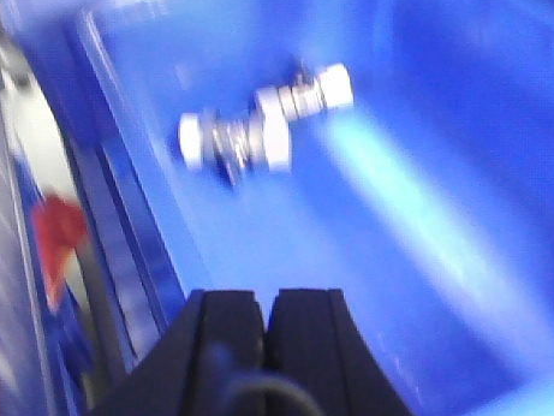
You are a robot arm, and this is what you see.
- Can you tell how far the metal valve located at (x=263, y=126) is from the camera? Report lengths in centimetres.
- About 52.3 cm
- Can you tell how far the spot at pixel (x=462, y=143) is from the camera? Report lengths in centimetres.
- About 52.2 cm
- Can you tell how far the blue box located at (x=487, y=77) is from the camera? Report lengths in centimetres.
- About 51.2 cm
